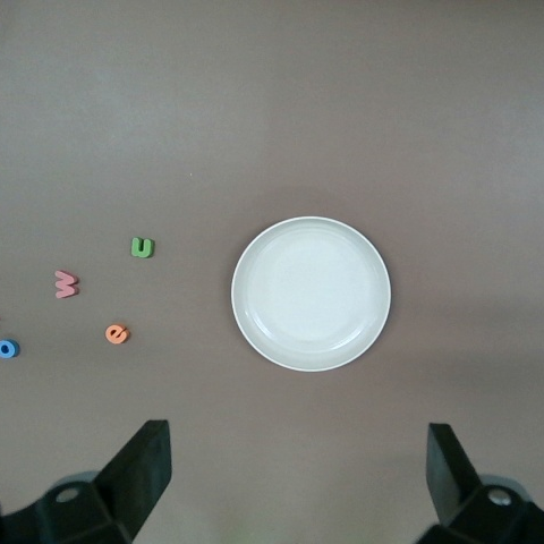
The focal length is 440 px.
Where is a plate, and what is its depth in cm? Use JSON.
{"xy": [312, 289], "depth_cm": 56.6}
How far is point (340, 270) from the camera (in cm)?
56.2
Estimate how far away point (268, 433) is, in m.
0.61
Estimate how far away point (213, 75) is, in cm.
52.5
